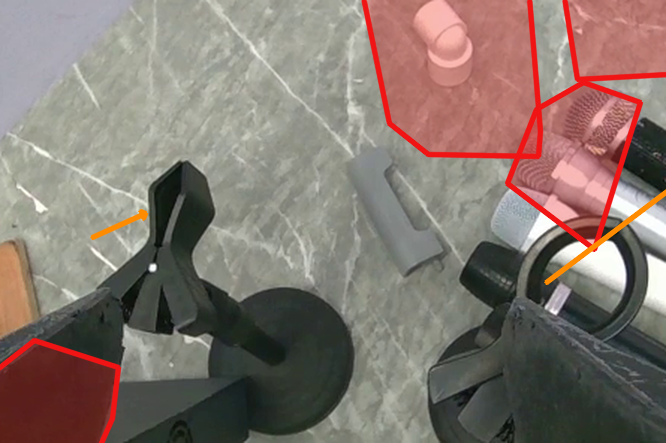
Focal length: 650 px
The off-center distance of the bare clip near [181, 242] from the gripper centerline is 6.6 cm left.
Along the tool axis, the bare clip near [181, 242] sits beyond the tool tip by 10.1 cm.
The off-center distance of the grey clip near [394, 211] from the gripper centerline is 4.7 cm right.
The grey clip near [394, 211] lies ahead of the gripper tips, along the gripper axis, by 24.8 cm.
